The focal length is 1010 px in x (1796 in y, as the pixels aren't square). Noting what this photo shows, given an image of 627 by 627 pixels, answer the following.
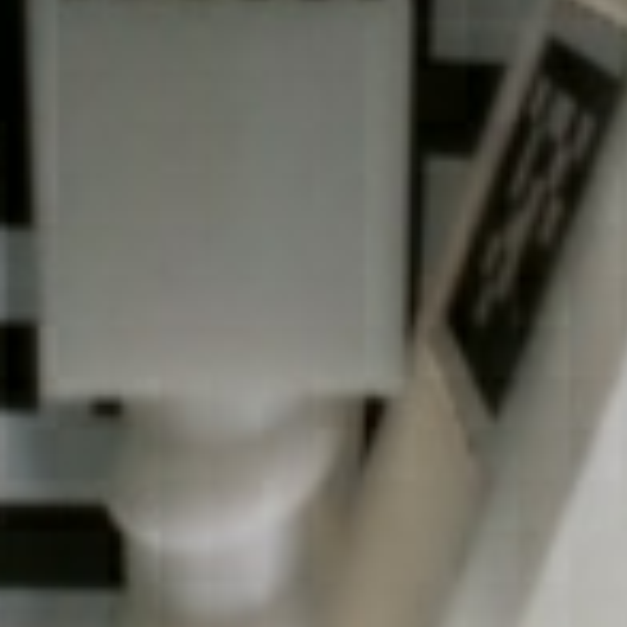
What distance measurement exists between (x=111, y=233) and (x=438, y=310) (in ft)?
0.141

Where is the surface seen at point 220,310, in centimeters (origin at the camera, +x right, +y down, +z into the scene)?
(-0.8, 0.0, 8.3)

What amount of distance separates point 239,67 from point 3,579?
0.055 meters

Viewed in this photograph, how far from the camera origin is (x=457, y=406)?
0.100 metres

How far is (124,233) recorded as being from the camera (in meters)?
0.082

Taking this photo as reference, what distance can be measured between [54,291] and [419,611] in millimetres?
37

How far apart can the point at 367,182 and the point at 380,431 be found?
37 mm

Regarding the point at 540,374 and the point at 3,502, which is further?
the point at 3,502

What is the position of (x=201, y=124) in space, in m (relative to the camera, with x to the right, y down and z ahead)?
(-0.009, -0.009, 0.081)

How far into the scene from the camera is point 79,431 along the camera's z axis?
4.52 inches

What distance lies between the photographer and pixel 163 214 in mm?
82

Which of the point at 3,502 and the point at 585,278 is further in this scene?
the point at 3,502

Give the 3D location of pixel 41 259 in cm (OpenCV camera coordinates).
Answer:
(-2.2, -0.2, 8.2)

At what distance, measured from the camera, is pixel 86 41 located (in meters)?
0.079

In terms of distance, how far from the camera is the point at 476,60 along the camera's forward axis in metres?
0.113

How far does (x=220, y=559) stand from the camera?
0.093 metres

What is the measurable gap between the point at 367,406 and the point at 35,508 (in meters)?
0.039

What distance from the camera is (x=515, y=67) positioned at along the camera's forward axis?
0.113m

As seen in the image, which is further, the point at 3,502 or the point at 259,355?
the point at 3,502

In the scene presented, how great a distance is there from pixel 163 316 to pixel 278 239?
0.033 ft

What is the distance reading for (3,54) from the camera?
10.8cm
